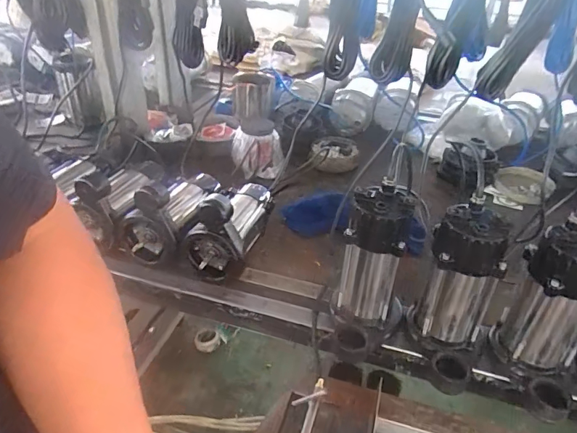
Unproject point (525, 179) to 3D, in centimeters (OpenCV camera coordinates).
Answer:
(61.8, -9.6, 114.0)

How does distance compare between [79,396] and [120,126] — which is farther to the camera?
[120,126]

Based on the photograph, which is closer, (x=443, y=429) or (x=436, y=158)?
(x=443, y=429)

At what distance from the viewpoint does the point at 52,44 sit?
102.8 cm

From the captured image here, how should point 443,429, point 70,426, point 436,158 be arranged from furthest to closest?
1. point 436,158
2. point 443,429
3. point 70,426

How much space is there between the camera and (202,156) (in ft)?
3.993

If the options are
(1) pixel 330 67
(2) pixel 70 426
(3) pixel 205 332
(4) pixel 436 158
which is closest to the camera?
(2) pixel 70 426

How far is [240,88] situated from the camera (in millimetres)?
1208

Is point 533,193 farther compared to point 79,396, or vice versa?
point 533,193

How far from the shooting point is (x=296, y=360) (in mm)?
1519

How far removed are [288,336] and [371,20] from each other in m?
0.757

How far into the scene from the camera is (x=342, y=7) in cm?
101.9

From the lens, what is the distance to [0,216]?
287 millimetres

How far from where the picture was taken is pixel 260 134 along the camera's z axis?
1.117 meters

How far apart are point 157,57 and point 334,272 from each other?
0.858 metres

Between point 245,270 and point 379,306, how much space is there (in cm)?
27.6

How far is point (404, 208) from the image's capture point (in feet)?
1.995

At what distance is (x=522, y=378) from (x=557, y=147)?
0.765 metres

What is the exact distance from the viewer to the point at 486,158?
112.8cm

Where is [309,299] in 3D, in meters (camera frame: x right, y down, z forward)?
(0.037, 0.146, 0.772)

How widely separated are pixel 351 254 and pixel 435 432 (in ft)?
0.906

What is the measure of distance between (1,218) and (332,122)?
1.094 m

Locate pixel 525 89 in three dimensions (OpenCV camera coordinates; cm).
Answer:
(72.7, -38.8, 133.9)
